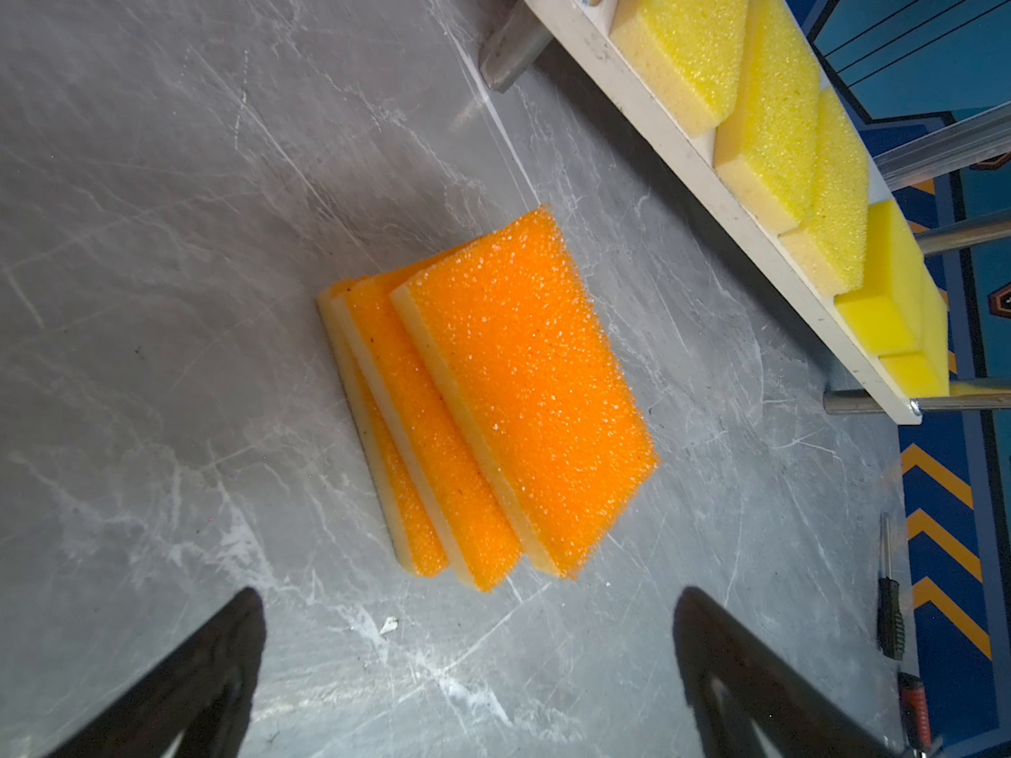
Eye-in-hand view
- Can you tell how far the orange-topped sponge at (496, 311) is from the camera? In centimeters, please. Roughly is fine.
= 15
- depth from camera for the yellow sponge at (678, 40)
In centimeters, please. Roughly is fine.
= 19
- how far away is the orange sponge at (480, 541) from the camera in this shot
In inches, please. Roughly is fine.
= 6
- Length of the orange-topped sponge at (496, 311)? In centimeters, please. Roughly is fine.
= 11
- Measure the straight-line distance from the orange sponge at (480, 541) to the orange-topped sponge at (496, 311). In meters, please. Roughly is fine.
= 0.08
